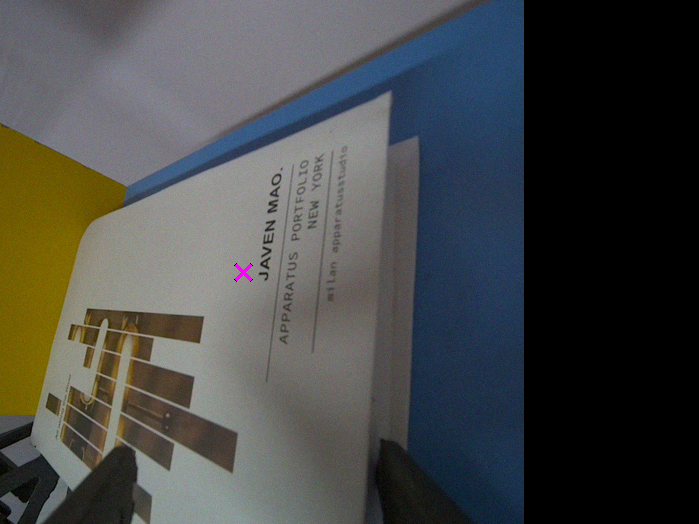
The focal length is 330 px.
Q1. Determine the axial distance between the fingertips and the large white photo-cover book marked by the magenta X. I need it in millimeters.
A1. 56

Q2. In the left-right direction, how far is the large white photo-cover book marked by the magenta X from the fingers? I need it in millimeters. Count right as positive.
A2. -4

